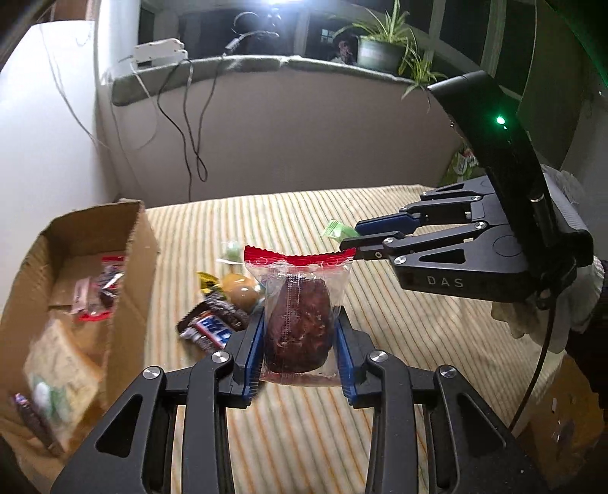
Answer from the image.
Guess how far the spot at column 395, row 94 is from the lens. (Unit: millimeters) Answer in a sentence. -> The estimated depth of the spot at column 395, row 94 from the camera is 529 mm.
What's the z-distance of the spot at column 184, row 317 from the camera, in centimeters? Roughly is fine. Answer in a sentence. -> The camera is separated from the spot at column 184, row 317 by 18 cm.
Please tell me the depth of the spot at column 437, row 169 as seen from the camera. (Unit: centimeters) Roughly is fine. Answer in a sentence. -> The estimated depth of the spot at column 437, row 169 from the camera is 79 cm.
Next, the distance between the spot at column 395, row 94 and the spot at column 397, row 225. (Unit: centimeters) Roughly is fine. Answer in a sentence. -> The straight-line distance between the spot at column 395, row 94 and the spot at column 397, row 225 is 60 cm.
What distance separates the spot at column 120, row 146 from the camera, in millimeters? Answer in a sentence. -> The camera sees the spot at column 120, row 146 at a depth of 429 mm.
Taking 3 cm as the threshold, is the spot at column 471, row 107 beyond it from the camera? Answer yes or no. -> Yes.
